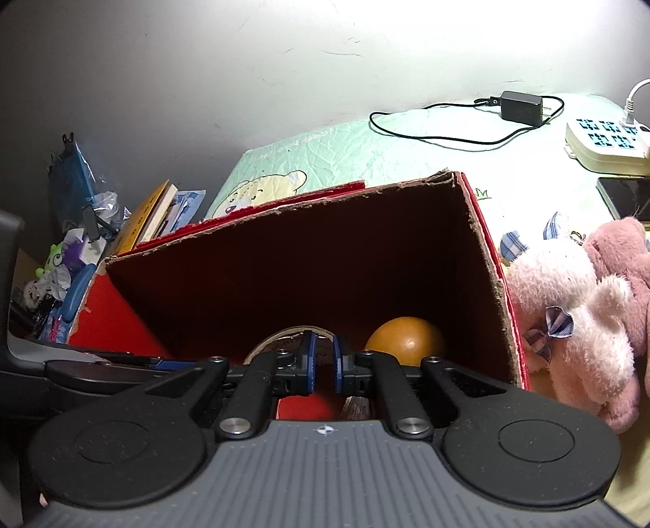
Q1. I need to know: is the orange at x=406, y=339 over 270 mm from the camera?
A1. No

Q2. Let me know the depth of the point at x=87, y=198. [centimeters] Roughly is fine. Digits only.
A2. 59

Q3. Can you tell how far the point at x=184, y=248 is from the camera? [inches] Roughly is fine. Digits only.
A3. 8

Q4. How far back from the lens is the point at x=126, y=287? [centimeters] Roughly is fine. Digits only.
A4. 24

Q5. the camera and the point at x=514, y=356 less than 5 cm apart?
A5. No

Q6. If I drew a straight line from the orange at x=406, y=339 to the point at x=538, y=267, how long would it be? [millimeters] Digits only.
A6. 96

